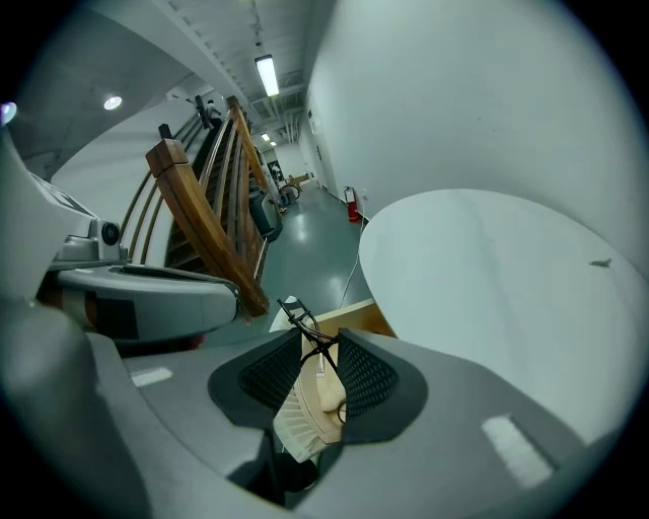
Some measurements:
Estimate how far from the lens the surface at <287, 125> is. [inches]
130.1in.
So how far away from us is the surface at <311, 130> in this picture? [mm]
2673mm.
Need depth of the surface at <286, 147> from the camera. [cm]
368.3cm.
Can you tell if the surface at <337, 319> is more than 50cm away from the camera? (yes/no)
No.
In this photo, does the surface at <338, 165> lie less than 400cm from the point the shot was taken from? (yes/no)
Yes.
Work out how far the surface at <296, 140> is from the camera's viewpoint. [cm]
362.3cm.
